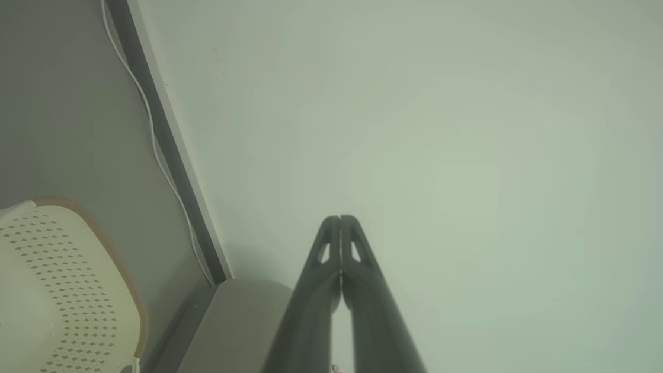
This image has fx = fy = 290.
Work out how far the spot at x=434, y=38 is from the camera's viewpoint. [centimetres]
59.9 cm.
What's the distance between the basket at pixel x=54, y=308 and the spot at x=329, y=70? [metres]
0.666 m.
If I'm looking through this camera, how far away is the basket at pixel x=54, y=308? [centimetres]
45.3 cm.
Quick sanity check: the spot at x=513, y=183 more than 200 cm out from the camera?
No.
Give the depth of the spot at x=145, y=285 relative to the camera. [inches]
26.7 in.
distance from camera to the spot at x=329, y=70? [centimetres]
65.3 cm.
